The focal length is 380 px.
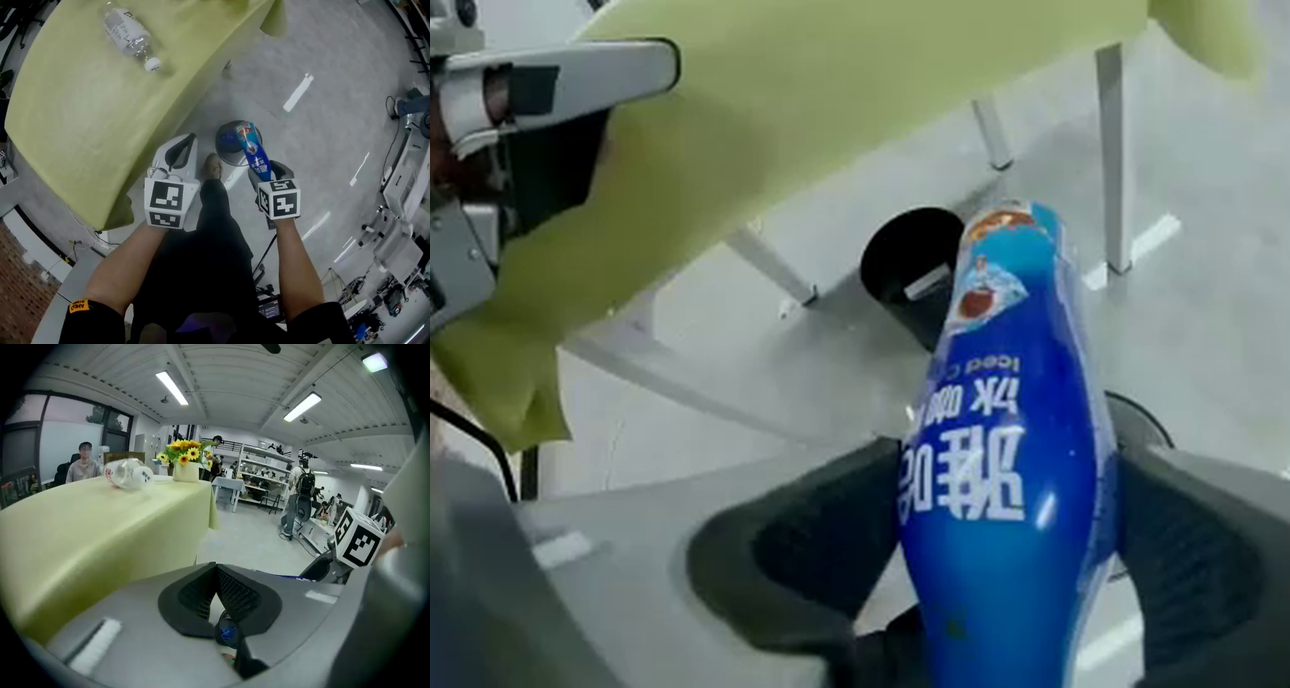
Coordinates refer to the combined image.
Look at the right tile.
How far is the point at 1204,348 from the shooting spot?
526 mm

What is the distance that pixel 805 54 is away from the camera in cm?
21.6

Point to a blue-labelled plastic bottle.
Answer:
[1007, 473]

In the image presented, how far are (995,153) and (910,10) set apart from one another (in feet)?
2.795

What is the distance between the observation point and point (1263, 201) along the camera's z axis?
0.499 m

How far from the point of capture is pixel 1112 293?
2.192ft

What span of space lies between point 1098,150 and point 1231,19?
0.727 meters

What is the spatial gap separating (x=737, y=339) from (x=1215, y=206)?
4.655ft

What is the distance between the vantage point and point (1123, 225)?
1.750ft

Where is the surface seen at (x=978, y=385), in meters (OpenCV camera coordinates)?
(0.027, 0.011, 0.087)

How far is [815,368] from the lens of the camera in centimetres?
104.9

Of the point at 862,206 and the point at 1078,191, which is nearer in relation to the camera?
the point at 1078,191

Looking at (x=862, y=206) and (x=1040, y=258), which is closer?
(x=1040, y=258)

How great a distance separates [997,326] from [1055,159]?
106.0 cm

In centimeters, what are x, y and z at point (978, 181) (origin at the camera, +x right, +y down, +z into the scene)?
(32.3, -47.5, 100.1)

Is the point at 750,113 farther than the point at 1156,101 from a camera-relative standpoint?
No

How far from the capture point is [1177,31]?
0.217 m

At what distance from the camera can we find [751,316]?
1279 mm
